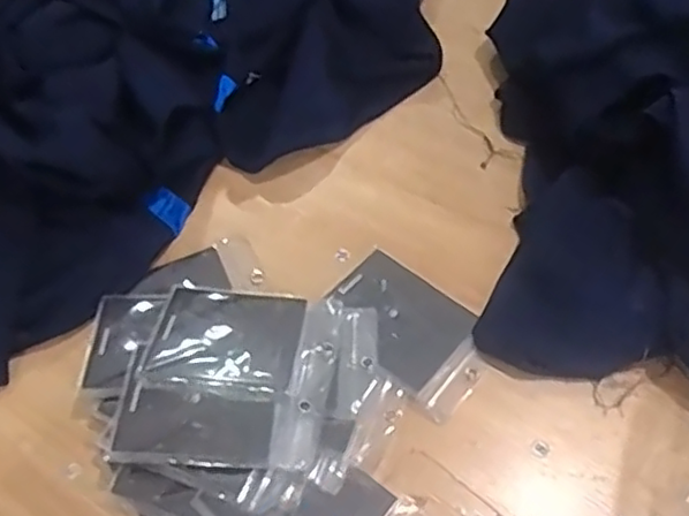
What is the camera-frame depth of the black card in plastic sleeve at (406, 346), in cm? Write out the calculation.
Edges: (352, 269), (471, 393)
Real size across the view ≈ 12.6 cm
Apparent size = √((471 - 352)² + (393 - 269)²) = 172 px
Focal length ≈ 730 px
Distance = focal length · real size / apparent size = 730 · 12.6 / 172 = 53.5 cm
